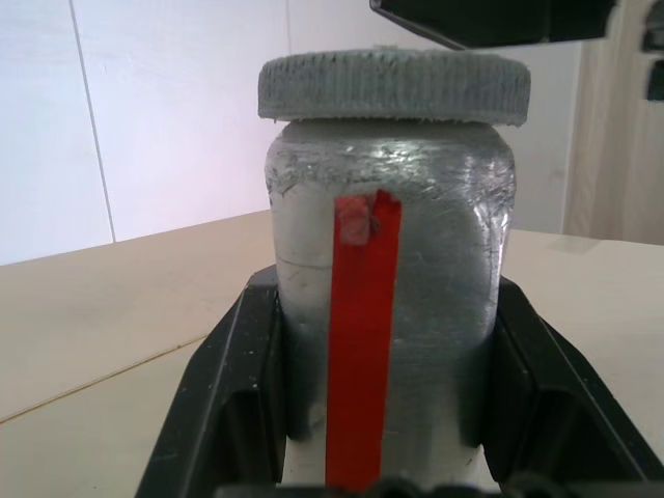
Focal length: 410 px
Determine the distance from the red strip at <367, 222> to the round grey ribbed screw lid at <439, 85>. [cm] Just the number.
2
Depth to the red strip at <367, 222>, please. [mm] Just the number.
59
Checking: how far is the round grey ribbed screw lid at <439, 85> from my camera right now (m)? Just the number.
0.06
